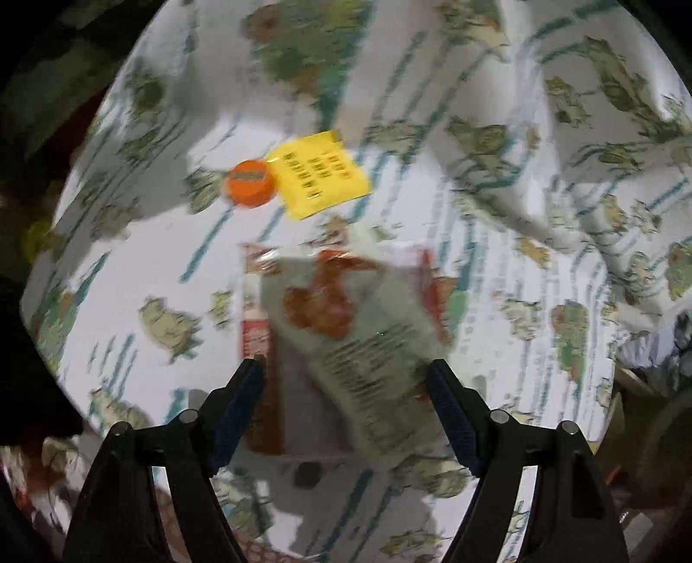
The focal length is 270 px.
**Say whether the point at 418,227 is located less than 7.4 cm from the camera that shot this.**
No

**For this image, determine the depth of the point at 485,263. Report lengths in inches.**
The camera is 7 in from the point at 485,263.

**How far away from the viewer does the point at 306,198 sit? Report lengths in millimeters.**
That's 154 mm.

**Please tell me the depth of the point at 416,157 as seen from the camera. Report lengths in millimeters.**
Roughly 175 mm from the viewpoint.

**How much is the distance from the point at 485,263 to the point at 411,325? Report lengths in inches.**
Best guess: 3 in.

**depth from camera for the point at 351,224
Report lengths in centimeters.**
The depth is 16 cm.

